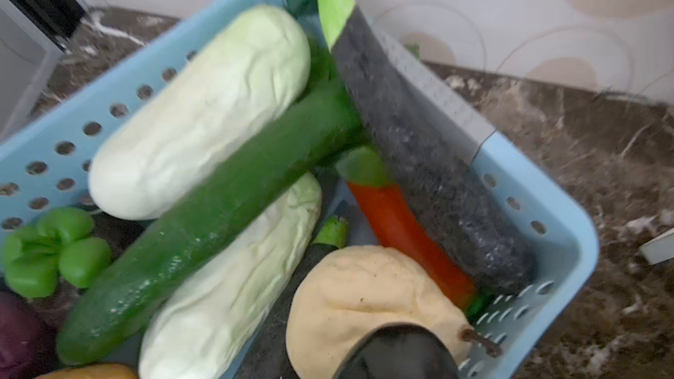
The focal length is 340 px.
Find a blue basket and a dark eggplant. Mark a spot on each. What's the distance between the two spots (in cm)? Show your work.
Blue basket: at (14, 199), depth ≈ 16.5 cm
Dark eggplant: at (456, 210), depth ≈ 15.0 cm
Difference in the image plane ≈ 21.1 cm
Depth difference = 16.5 - 15.0 = 1.5 cm
Distance = sqrt(difference in the image plane^2 + depth difference^2) = sqrt(21.1^2 + 1.5^2) = 21.2 cm
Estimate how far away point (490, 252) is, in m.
0.15
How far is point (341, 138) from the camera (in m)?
0.17
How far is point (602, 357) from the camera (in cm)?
20.4
